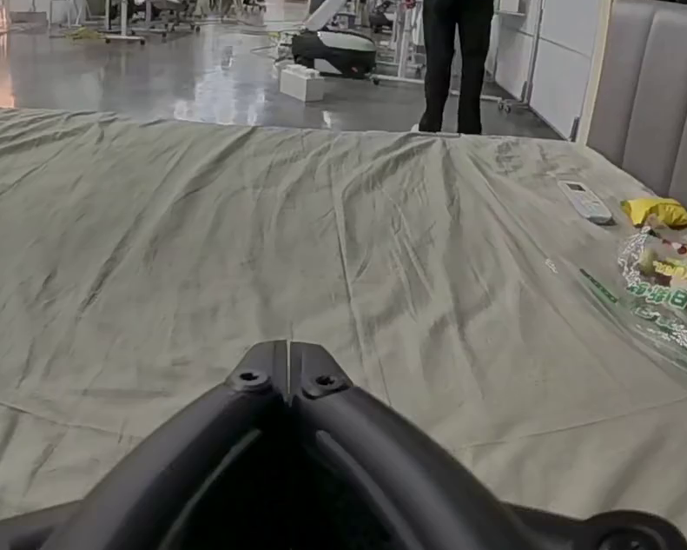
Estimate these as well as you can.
Measured from the camera, point (375, 315) is 488 mm away.
The scene depth at the remote at (584, 200) is 745 mm.
The remote at (584, 200) lies at a distance from point (558, 255) of about 198 mm.
Relative to the camera, point (9, 356) sits at a depth of 355 mm.
Measured from the camera, point (472, 407) is 397 mm away.
Along the camera's viewing axis, point (558, 255) is 611 mm out.
